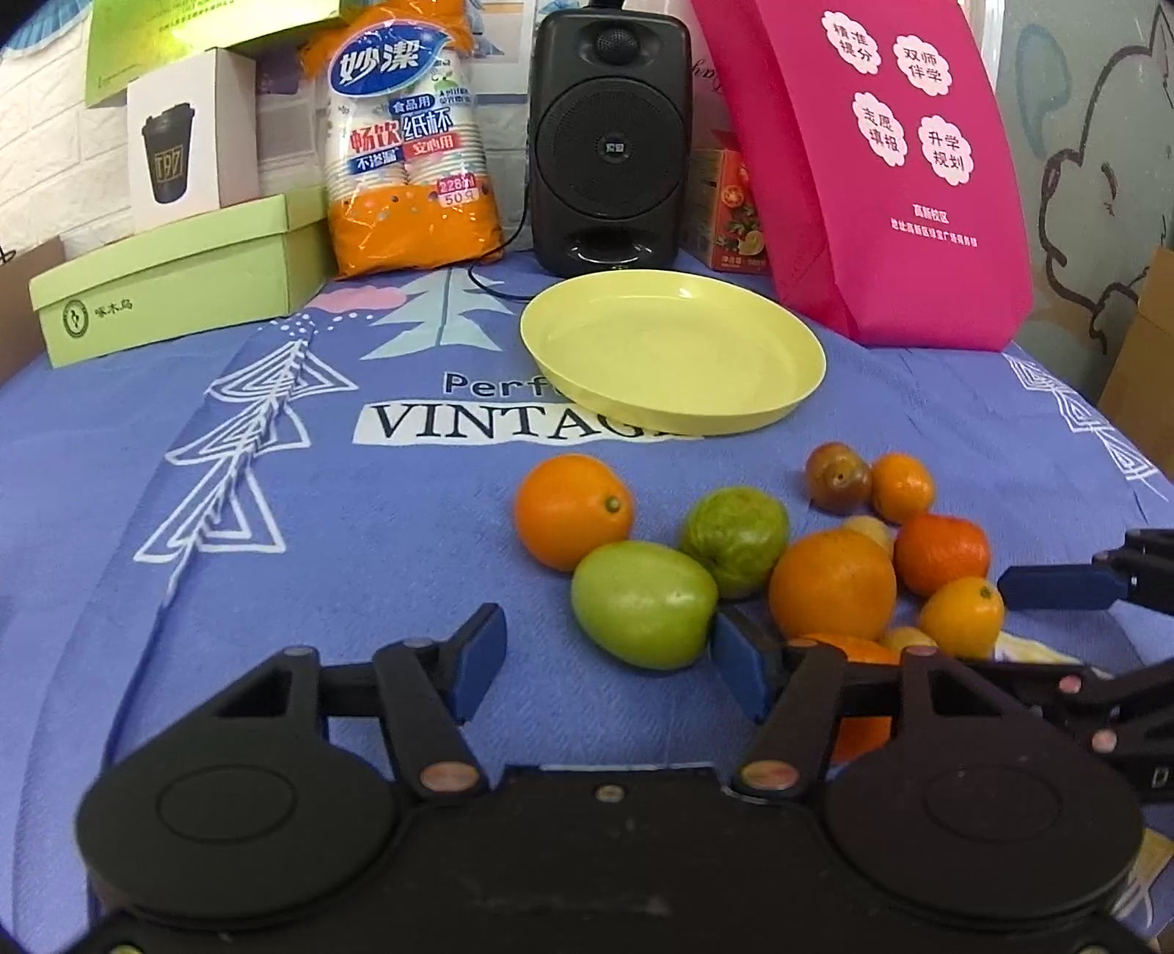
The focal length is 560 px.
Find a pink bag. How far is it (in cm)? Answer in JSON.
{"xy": [902, 168], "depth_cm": 38.7}
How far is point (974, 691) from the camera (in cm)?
7.3
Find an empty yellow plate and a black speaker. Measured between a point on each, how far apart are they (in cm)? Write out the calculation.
Empty yellow plate: at (733, 420), depth ≈ 28.4 cm
Black speaker: at (610, 139), depth ≈ 38.6 cm
Difference in the image plane ≈ 25.5 cm
Depth difference = 38.6 − 28.4 = 10.2 cm
Straight-line distance = √(difference in the image plane² + depth difference²) = √(25.5² + 10.2²) = 27.5 cm
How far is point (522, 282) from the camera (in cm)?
44.7
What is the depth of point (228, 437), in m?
0.26
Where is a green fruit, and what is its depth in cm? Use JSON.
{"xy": [642, 600], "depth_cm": 15.6}
